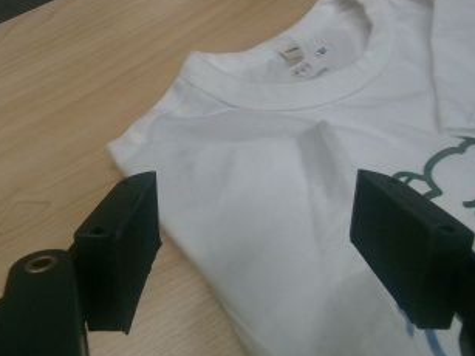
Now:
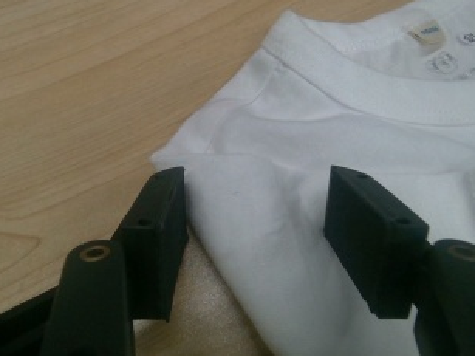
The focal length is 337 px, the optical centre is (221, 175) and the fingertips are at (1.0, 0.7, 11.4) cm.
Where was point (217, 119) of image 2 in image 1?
[149, 122]
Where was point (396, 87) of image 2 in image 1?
[261, 90]
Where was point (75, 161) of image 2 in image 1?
[67, 157]
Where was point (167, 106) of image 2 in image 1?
[122, 118]
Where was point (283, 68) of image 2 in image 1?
[191, 87]
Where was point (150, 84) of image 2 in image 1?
[112, 106]
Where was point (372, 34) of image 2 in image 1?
[255, 57]
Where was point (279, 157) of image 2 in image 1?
[186, 140]
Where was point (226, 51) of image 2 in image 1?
[161, 80]
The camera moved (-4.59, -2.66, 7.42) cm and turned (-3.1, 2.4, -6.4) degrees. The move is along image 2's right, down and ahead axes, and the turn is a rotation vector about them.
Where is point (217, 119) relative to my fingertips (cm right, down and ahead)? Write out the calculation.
In image 1: (149, 122)
Lens distortion: small
With the camera's turn undone = (149, 122) rotated by (3.1, -2.4, 6.4) degrees = (141, 94)
Parallax in x = 141 - 217 = -76 px
Pixels from centre = 141 - 221 = -80 px
Depth = (focal length * move right - pixels from centre * move ahead) / parallax = (337 * (-4.59) - (-80) * 7.42) / (-76) = (-1546.83 - (-593.6)) / (-76) = -953.23 / (-76) = 12.5 cm
Right of the camera = (x - centre x) * depth / focal length = (217 - 221) * 12.5 / 337 = -0.1 cm
Down from the camera = (y - centre y) * depth / focal length = (119 - 175) * 12.5 / 337 = -2.1 cm
From the fingertips = (right, down, depth) - fingertips = (-0.1, -2.1, 12.5) - (1.0, 0.7, 11.4) = (-1.1, -2.8, 1.1) cm
Would the fingertips close on that exact spot? no
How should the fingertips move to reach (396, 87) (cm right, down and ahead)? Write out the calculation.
In image 1: (261, 90)
Lens distortion: small
With the camera's turn undone = (261, 90) rotated by (3.1, -2.4, 6.4) degrees = (258, 75)
Parallax in x = 258 - 396 = -138 px
Pixels from centre = 258 - 221 = 37 px
Depth = (focal length * move right - pixels from centre * move ahead) / parallax = (337 * (-4.59) - 37 * 7.42) / (-138) = (-1546.83 - 274.54) / (-138) = -1821.37 / (-138) = 13.2 cm
Right of the camera = (x - centre x) * depth / focal length = (396 - 221) * 13.2 / 337 = 6.9 cm
Down from the camera = (y - centre y) * depth / focal length = (87 - 175) * 13.2 / 337 = -3.4 cm
From the fingertips = (right, down, depth) - fingertips = (6.9, -3.4, 13.2) - (1.0, 0.7, 11.4) = (5.9, -4.1, 1.8) cm
Would the fingertips close on that exact spot? no
